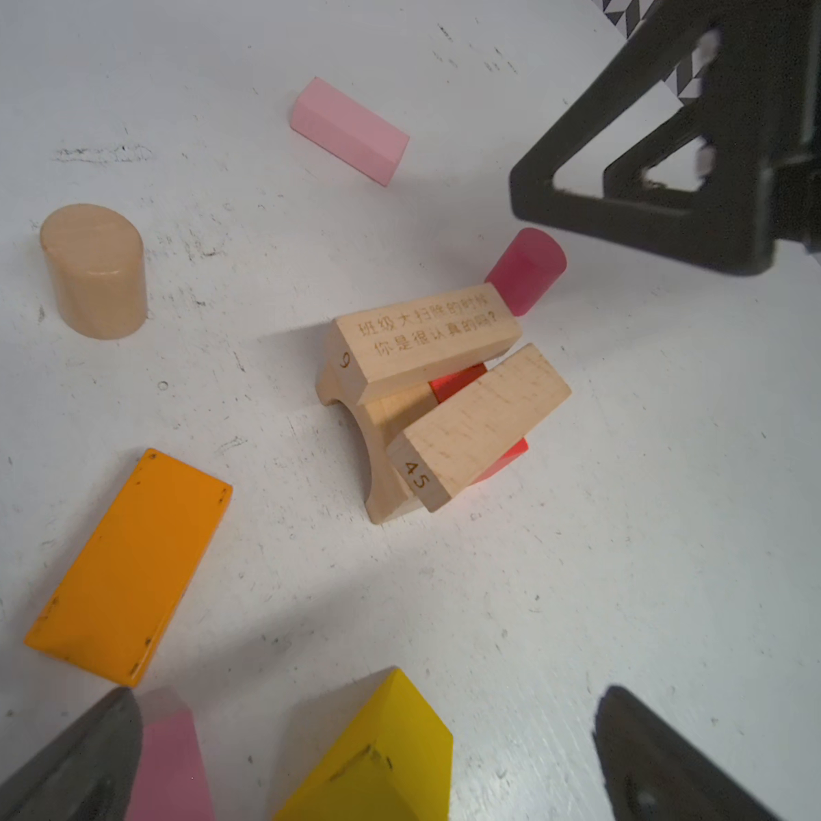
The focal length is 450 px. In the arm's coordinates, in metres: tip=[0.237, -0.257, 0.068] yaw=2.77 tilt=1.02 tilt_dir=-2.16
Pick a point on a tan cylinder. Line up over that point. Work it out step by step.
Tan cylinder: pixel (91, 241)
Where the gripper would land: (297, 721)
Offset right in the picture ≈ -0.082 m
Offset up in the picture ≈ 0.125 m
Picture right, in the arm's axes = (cos(yaw), sin(yaw)) = (cos(2.77), sin(2.77)) = (-0.932, 0.363)
Picture up, in the arm's axes = (-sin(yaw), cos(yaw)) = (-0.363, -0.932)
Move = offset right · picture right + offset up · picture up = -0.082 · (-0.932, 0.363) + 0.125 · (-0.363, -0.932) = (0.031, -0.146) m
Goal = tip + move = (0.237, -0.257) + (0.031, -0.146) = (0.268, -0.403) m
Length of the move = √(0.031² + (-0.146)²) = 0.149 m
Lined up before moving (within 0.02 m)? 0.149 ≥ 0.02, so no
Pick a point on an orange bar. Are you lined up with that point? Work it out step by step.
Orange bar: pixel (100, 625)
Where the gripper would land: (297, 721)
Offset right in the picture ≈ -0.056 m
Offset up in the picture ≈ 0.020 m
Picture right, in the arm's axes = (cos(yaw), sin(yaw)) = (cos(2.77), sin(2.77)) = (-0.932, 0.363)
Picture up, in the arm's axes = (-sin(yaw), cos(yaw)) = (-0.363, -0.932)
Move = offset right · picture right + offset up · picture up = -0.056 · (-0.932, 0.363) + 0.020 · (-0.363, -0.932) = (0.045, -0.039) m
Goal = tip + move = (0.237, -0.257) + (0.045, -0.039) = (0.282, -0.296) m
Length of the move = √(0.045² + (-0.039)²) = 0.060 m
Lined up (within 0.02 m)? 0.060 ≥ 0.02, so no
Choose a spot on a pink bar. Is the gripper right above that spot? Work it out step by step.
Pink bar: pixel (328, 118)
Where the gripper would land: (297, 721)
Offset right in the picture ≈ -0.002 m
Offset up in the picture ≈ 0.272 m
Picture right, in the arm's axes = (cos(yaw), sin(yaw)) = (cos(2.77), sin(2.77)) = (-0.932, 0.363)
Picture up, in the arm's axes = (-sin(yaw), cos(yaw)) = (-0.363, -0.932)
Move = offset right · picture right + offset up · picture up = -0.002 · (-0.932, 0.363) + 0.272 · (-0.363, -0.932) = (-0.097, -0.254) m
Goal = tip + move = (0.237, -0.257) + (-0.097, -0.254) = (0.140, -0.511) m
Length of the move = √((-0.097)² + (-0.254)²) = 0.272 m
Lined up (within 0.02 m)? 0.272 ≥ 0.02, so no
